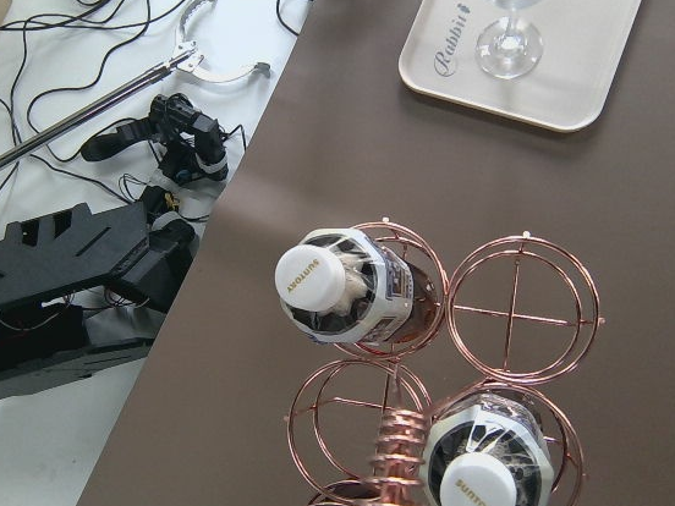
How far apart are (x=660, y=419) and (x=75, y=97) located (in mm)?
873

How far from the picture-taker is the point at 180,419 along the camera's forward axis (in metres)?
0.624

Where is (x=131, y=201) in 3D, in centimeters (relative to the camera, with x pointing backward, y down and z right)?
(-80.8, -7.4, -29.2)

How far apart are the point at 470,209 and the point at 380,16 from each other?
25.6cm

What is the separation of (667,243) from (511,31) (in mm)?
276

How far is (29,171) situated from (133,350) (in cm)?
38.7

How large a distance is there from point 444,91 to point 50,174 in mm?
594

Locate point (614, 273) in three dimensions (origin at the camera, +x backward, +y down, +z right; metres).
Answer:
(-0.554, 0.020, 0.270)

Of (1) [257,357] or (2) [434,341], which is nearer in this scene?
(2) [434,341]

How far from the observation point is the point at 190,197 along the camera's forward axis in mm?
791

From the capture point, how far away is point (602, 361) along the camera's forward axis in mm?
541

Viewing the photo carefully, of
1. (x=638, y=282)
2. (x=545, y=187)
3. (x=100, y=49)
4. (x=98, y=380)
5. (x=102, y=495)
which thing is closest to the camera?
(x=638, y=282)

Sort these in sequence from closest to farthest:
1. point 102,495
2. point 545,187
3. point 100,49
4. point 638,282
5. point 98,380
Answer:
point 638,282 → point 545,187 → point 102,495 → point 98,380 → point 100,49

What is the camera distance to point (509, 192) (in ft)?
1.942

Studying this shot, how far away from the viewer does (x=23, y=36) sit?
0.913 metres

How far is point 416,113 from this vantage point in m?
0.632

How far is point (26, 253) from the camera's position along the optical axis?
664 mm

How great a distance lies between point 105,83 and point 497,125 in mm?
591

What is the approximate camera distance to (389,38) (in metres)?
0.656

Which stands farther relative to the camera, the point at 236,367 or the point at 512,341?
the point at 236,367

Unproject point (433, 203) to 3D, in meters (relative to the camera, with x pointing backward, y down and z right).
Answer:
(-0.608, -0.053, 0.103)

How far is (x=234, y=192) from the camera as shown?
662 millimetres
